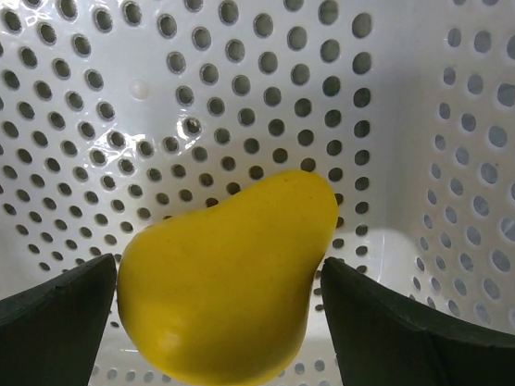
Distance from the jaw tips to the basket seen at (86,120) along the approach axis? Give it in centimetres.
4.0
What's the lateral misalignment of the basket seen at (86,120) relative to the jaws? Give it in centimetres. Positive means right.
-5.1
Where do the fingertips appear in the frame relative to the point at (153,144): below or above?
below
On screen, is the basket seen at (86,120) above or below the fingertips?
above
